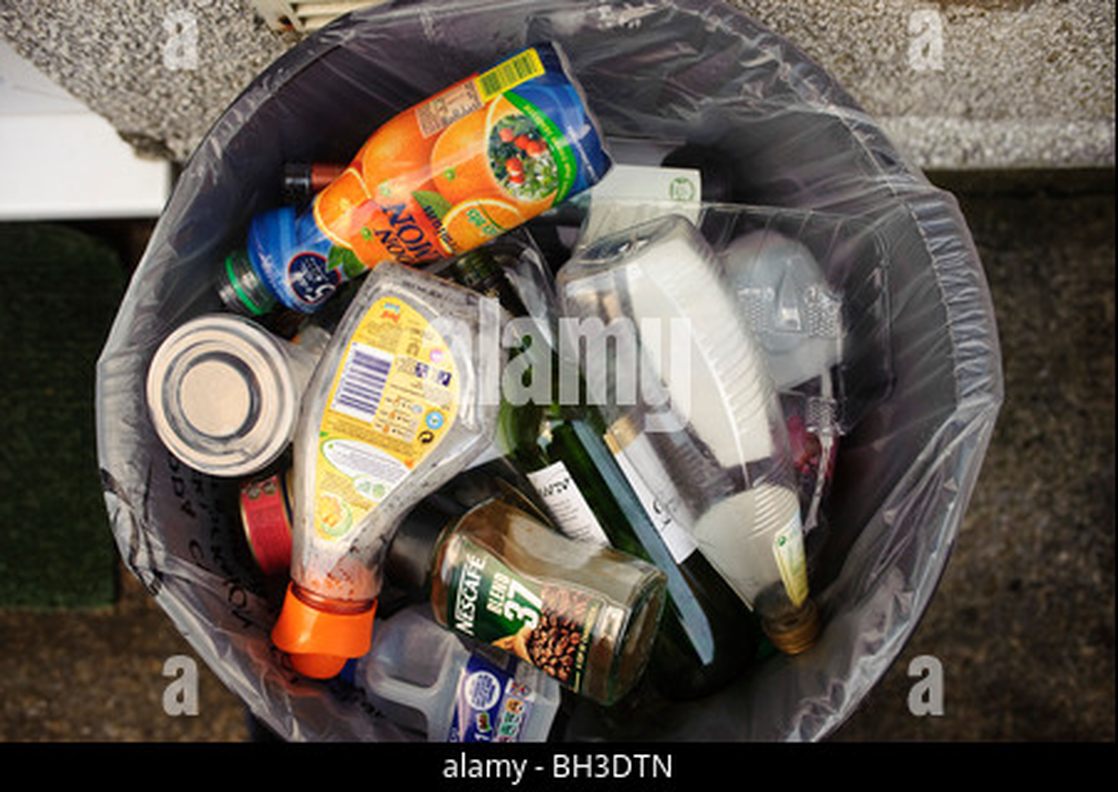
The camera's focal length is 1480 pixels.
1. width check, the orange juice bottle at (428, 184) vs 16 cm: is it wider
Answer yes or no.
No.
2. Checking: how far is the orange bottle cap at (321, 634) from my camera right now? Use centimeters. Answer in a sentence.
The orange bottle cap at (321, 634) is at a depth of 66.3 cm.
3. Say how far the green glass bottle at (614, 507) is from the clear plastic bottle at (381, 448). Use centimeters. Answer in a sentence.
From the green glass bottle at (614, 507) to the clear plastic bottle at (381, 448) it is 12.2 cm.
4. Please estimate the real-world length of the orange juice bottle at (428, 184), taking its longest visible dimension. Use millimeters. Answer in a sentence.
The longest visible dimension of the orange juice bottle at (428, 184) is 186 mm.
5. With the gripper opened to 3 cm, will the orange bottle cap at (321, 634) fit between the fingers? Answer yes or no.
No.
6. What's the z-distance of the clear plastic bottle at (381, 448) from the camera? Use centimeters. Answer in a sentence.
The clear plastic bottle at (381, 448) lies at roughly 66.6 cm from the camera.
